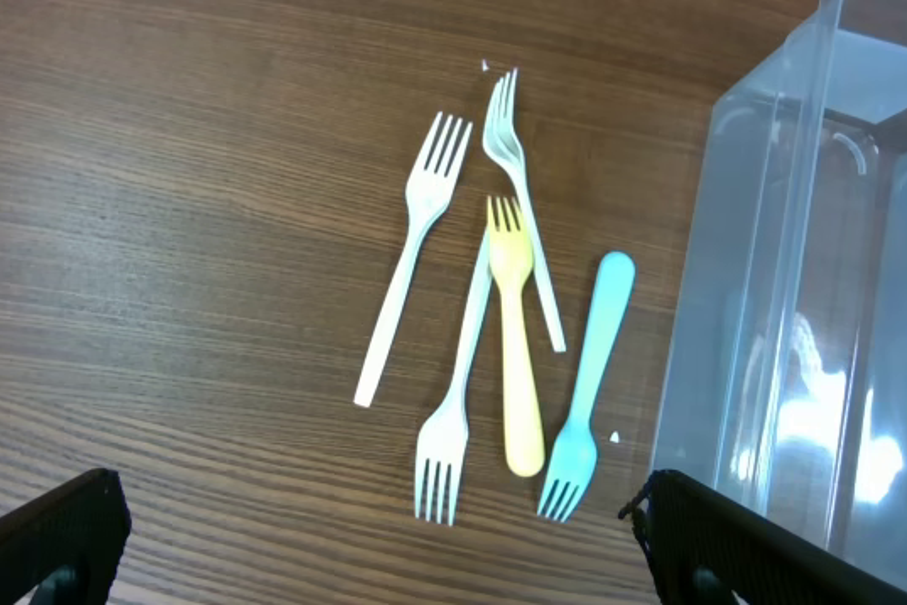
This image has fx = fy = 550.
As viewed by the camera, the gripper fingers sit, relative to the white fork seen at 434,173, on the left.
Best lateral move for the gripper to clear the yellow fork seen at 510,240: left.
